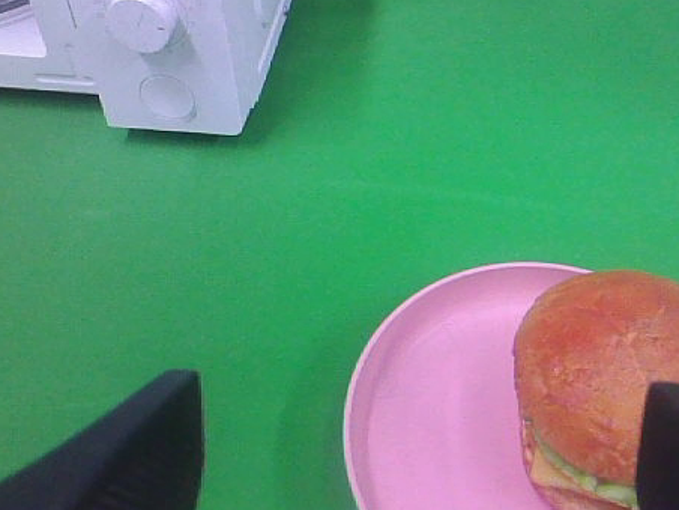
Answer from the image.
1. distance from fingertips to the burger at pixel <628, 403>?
8.0 in
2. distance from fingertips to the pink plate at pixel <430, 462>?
10.4 in
